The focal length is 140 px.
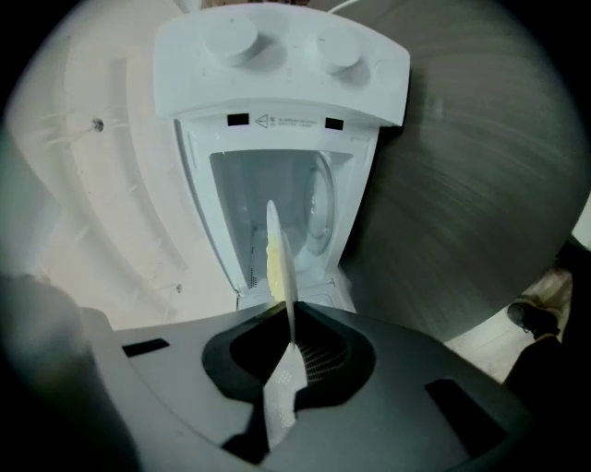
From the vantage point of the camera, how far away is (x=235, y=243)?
0.729ft

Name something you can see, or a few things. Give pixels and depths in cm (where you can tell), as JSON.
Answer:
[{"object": "plate", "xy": [288, 303]}, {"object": "small label", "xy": [282, 121], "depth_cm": 12.0}]

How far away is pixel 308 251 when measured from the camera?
0.396m

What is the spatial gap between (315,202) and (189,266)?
197.64 inches

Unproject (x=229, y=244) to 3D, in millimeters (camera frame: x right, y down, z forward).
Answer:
(-104, 16, 209)

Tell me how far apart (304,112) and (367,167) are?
0.373 ft

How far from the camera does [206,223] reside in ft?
0.588

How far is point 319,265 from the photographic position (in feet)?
1.112

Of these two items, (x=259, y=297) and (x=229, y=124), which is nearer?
(x=229, y=124)

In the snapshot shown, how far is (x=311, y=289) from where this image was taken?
34.2 centimetres

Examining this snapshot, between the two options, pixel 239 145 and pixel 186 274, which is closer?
pixel 239 145

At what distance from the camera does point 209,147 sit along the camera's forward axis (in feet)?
0.393

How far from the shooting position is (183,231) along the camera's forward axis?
12.438 feet

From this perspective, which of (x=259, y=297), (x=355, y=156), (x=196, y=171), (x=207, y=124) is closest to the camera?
(x=207, y=124)

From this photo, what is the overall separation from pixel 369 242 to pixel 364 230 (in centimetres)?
2.6

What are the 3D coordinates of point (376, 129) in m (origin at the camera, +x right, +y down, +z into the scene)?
(0.105, -0.137, 0.140)

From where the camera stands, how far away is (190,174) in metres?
0.133

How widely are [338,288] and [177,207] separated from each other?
5.046m
